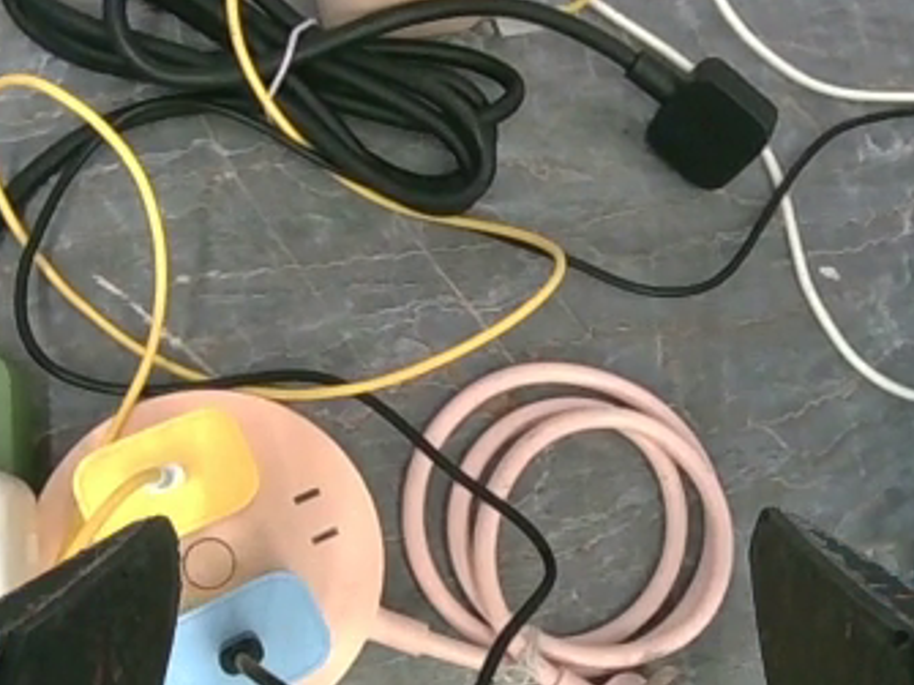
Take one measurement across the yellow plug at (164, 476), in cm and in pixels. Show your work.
Physical size ≈ 2.8 cm
Edge pixels: (146, 428), (187, 535)
Size in the image = √((187 - 146)² + (535 - 428)²) = 115 px
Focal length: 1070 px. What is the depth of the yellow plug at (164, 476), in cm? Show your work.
Depth = focal length · physical size / size in the image = 1070 · 2.8 / 115 = 26.1 cm
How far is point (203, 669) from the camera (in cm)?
25.8
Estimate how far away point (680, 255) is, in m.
0.380
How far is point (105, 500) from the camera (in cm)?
24.3
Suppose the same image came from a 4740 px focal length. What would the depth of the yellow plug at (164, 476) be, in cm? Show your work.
Depth = focal length · physical size / size in the image = 4740 · 2.8 / 115 = 115.4 cm
